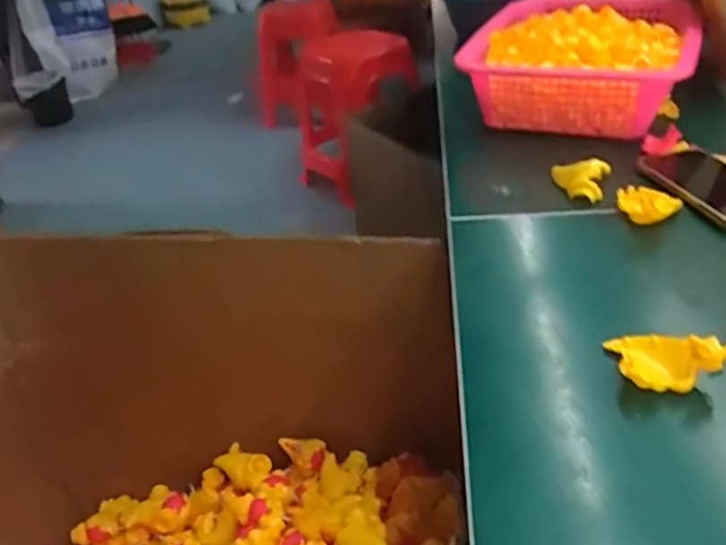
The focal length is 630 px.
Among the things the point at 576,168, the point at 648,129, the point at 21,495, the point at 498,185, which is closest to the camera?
the point at 576,168

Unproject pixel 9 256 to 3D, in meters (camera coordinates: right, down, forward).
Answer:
(-0.416, -0.018, 0.739)

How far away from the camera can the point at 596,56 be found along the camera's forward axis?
70.3 cm

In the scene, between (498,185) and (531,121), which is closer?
(531,121)

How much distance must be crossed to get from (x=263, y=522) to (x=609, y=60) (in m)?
0.666

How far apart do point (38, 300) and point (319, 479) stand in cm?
43.7

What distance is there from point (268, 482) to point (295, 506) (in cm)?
4.8

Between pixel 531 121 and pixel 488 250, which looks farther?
pixel 531 121

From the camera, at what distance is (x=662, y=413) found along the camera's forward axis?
1.403ft

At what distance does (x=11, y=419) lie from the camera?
3.381ft

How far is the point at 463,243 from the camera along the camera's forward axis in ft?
2.023

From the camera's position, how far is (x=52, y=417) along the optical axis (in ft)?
3.418

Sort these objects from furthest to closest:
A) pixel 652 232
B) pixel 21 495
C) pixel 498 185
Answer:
1. pixel 21 495
2. pixel 498 185
3. pixel 652 232

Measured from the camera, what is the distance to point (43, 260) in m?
0.752

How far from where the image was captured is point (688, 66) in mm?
670

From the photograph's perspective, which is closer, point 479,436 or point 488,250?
point 479,436

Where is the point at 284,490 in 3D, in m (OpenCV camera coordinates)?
(-0.104, 0.289, 0.831)

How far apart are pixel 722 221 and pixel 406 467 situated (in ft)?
1.708

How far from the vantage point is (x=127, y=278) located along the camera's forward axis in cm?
81.4

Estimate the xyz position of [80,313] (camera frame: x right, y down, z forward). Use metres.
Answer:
(-0.384, 0.055, 0.853)

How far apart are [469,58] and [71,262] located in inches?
21.38

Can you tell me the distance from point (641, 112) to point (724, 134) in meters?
0.211

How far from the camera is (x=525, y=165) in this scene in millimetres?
857
